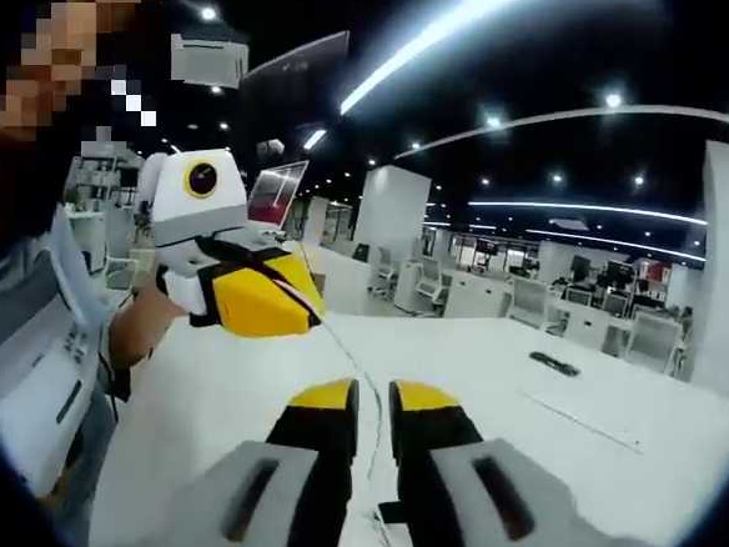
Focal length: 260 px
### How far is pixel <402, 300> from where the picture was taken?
Roughly 3.86m.

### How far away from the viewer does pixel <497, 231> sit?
Roughly 5.09m.

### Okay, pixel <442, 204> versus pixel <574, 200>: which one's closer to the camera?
Pixel <574, 200>.

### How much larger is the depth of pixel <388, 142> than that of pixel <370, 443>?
Roughly 3.94m.

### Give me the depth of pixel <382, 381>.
Roughly 0.39m.

